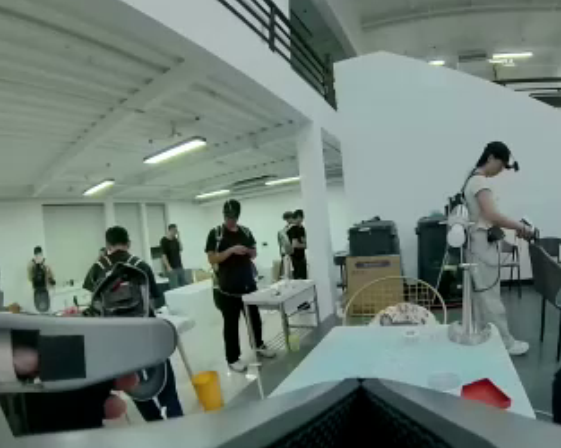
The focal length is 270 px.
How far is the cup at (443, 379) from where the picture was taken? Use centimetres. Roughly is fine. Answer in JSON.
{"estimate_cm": 41}
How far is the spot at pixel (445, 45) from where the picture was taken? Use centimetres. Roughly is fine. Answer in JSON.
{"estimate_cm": 525}
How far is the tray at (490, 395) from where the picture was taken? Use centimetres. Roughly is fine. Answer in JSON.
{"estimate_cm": 39}
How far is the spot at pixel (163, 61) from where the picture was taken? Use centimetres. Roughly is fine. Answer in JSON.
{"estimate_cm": 221}
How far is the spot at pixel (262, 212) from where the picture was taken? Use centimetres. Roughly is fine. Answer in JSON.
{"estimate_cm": 603}
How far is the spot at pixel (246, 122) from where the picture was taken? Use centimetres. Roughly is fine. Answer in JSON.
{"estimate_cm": 366}
